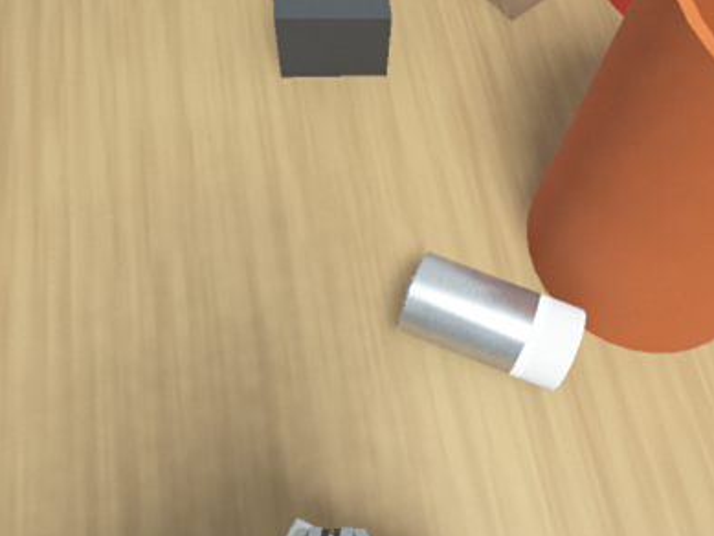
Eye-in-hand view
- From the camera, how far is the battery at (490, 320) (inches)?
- About 7.0 inches from the camera.
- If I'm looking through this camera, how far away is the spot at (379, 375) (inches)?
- Estimated at 7.7 inches.
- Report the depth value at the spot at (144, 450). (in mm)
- The camera is 184 millimeters from the spot at (144, 450).
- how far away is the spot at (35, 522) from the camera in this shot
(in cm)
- It's 17.5 centimeters away.
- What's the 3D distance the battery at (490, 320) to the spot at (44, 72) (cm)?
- ~18.1 centimeters
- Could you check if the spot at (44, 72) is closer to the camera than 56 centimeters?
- yes
